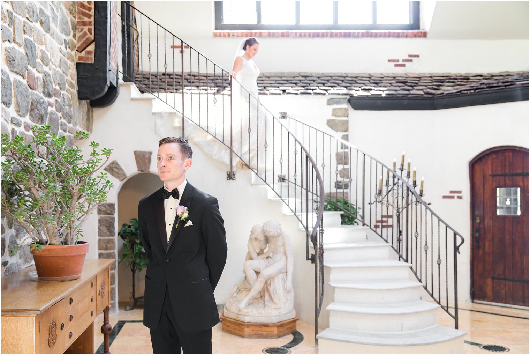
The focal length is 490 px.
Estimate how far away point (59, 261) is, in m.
2.789
